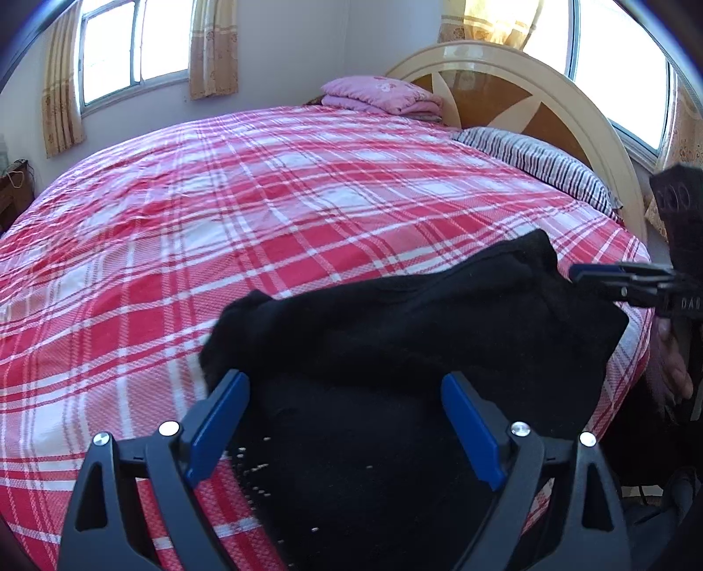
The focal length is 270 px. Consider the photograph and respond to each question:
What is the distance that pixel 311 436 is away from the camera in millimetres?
98

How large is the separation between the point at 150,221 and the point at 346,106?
1.234 meters

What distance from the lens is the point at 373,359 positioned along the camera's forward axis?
0.375ft

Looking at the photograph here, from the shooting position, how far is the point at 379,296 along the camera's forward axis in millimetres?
137

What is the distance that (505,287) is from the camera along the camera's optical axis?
0.143 meters

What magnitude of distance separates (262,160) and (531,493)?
490 millimetres

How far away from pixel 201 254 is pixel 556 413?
0.290 m

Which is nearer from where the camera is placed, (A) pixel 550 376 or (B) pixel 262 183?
(A) pixel 550 376

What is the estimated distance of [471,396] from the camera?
0.087 metres

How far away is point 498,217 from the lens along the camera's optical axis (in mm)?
291

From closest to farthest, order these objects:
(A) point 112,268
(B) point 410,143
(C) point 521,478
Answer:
(C) point 521,478 < (A) point 112,268 < (B) point 410,143

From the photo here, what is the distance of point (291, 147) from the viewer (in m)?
0.459

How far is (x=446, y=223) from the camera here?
0.273m

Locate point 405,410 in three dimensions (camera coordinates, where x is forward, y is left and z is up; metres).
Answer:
(0.105, -0.026, -0.047)

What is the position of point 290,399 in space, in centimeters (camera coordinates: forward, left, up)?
(11.0, 2.3, -4.3)

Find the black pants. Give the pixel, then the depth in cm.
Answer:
[418,334], 12.0 cm

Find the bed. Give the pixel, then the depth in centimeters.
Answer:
[264,211], 27.1 centimeters

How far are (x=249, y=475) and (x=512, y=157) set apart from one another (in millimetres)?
952

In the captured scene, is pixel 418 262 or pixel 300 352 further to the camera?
pixel 418 262
